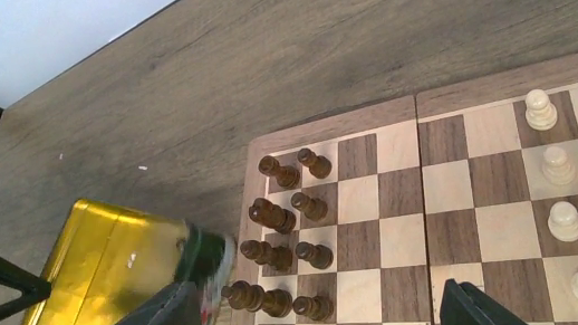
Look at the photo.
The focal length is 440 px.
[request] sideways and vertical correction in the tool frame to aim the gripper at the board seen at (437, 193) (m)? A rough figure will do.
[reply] 0.07 meters right, 0.06 meters down
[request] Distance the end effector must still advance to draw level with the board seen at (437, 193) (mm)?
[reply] 155 millimeters
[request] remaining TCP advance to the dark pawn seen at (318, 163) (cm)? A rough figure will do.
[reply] 20 centimeters
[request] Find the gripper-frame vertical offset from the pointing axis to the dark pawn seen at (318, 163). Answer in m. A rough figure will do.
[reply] 0.06 meters down
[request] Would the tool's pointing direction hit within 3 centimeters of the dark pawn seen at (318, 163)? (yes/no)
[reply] no
